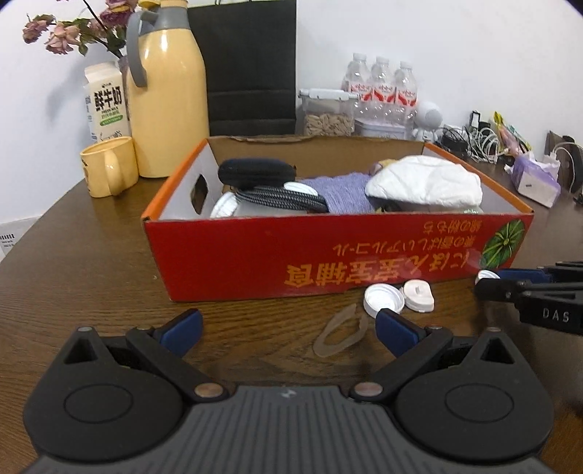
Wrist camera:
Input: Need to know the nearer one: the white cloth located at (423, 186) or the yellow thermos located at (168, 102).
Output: white cloth
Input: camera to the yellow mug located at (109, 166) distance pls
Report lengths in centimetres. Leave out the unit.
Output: 30.9
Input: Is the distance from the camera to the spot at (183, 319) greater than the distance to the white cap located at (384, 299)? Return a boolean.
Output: False
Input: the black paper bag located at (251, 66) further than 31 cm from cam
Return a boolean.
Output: True
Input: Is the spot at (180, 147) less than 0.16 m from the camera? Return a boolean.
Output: False
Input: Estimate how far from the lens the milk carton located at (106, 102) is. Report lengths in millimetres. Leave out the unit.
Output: 381
